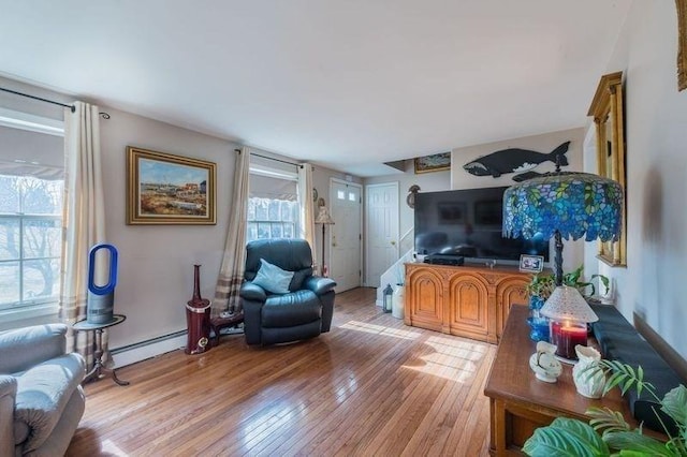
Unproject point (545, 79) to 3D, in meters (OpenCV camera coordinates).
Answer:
(1.48, -1.09, 2.20)

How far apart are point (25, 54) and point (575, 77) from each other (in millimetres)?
3673

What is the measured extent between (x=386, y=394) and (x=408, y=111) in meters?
2.37

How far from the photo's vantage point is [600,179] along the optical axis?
3.52 ft

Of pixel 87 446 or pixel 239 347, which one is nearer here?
pixel 87 446

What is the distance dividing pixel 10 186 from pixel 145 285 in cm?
122

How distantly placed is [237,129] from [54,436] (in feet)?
8.93

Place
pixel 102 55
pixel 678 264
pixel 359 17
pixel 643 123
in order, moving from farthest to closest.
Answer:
pixel 102 55 → pixel 359 17 → pixel 643 123 → pixel 678 264

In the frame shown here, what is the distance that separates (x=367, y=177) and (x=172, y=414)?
4810 millimetres

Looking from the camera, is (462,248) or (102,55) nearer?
(102,55)

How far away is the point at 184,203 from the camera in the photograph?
10.4 feet

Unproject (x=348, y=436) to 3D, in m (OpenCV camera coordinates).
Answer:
(0.03, 1.23, 1.79)

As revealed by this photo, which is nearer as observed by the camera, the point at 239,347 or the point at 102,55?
the point at 102,55

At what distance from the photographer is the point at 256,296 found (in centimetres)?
293

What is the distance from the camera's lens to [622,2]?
1.45m

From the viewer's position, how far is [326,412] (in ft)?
6.61

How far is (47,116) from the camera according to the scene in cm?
234

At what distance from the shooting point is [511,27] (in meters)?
1.62

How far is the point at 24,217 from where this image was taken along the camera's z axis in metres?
2.31

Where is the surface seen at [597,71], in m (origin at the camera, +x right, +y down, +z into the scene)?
(1.75, -1.09, 2.08)

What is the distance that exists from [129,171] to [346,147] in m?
2.34

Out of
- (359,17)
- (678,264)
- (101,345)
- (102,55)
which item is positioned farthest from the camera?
(101,345)

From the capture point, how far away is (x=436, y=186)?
512cm
